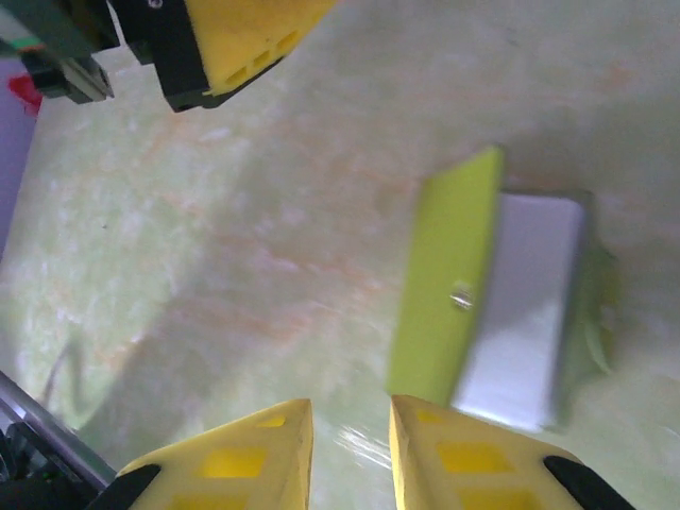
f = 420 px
| the spot at pixel <362, 126> camera range | 245 mm |
| depth of the spot at pixel <260, 41> | 145 mm |
| the spot at pixel <244, 190> or the spot at pixel <156, 33> nearer camera | the spot at pixel <156, 33> |
| camera range to the spot at pixel <403, 26> | 240 mm |
| direct distance the spot at pixel <156, 33>–the spot at pixel <362, 126> | 130 mm |
